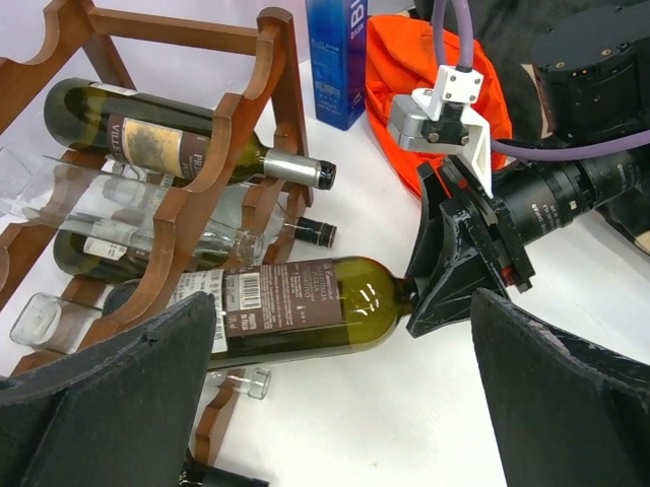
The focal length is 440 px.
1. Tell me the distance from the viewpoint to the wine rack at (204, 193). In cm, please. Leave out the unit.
31.1
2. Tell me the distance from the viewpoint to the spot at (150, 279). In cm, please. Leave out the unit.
28.2
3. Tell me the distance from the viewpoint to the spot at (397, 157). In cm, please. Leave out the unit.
62.5
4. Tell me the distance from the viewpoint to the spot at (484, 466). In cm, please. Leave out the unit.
42.3
